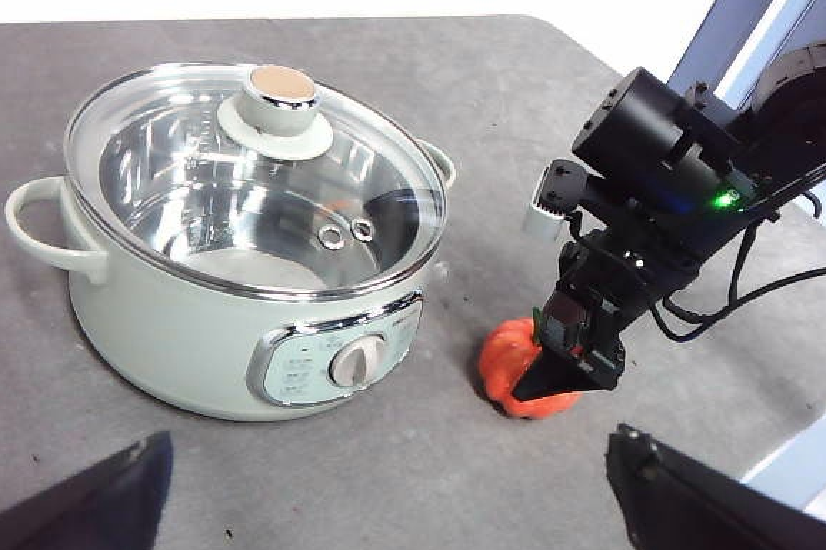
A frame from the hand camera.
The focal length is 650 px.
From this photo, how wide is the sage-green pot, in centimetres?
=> 24 cm
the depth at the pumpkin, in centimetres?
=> 49 cm
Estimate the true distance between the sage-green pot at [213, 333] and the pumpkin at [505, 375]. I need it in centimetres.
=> 23 cm
